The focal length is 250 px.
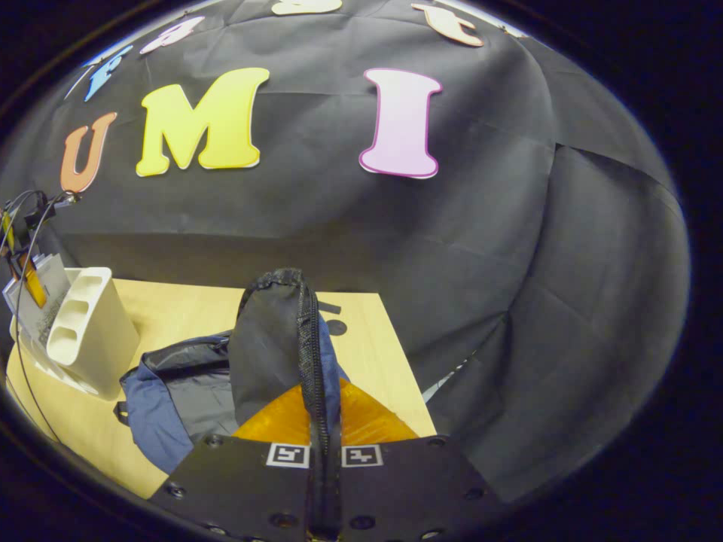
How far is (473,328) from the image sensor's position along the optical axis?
717mm

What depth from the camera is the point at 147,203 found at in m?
0.44

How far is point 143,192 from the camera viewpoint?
1.393 feet

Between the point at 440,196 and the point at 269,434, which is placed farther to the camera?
the point at 440,196

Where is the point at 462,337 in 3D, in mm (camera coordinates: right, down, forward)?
(335, 232, 736)

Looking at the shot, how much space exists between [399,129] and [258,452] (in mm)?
554

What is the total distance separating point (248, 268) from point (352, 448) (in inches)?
23.69

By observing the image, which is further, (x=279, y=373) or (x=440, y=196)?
(x=440, y=196)

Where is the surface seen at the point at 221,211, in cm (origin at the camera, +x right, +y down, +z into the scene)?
(-31.0, -16.3, 49.0)

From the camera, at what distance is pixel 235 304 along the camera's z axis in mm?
565

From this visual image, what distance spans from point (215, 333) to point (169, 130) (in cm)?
57.2

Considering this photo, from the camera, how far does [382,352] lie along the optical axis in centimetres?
50.9

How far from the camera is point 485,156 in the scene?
1.583ft

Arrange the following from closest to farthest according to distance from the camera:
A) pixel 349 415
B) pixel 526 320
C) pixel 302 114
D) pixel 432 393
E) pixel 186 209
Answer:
1. pixel 349 415
2. pixel 302 114
3. pixel 186 209
4. pixel 526 320
5. pixel 432 393

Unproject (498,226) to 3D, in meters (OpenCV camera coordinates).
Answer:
(0.362, -0.137, 0.572)

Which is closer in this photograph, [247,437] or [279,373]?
[247,437]

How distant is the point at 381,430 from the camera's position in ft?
0.26

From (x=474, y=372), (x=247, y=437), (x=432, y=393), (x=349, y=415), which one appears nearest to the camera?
(x=247, y=437)

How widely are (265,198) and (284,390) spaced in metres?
0.48

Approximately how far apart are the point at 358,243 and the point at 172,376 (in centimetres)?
50.4

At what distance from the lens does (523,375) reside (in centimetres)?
55.4

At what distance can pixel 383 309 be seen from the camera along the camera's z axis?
2.165ft

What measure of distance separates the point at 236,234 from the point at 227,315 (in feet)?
0.73
